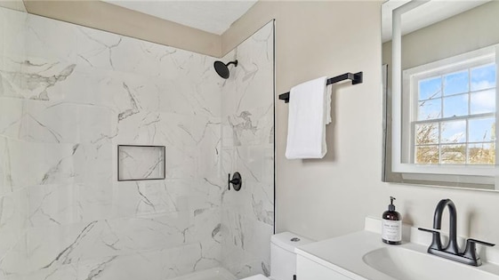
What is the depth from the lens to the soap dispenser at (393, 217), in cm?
112.1
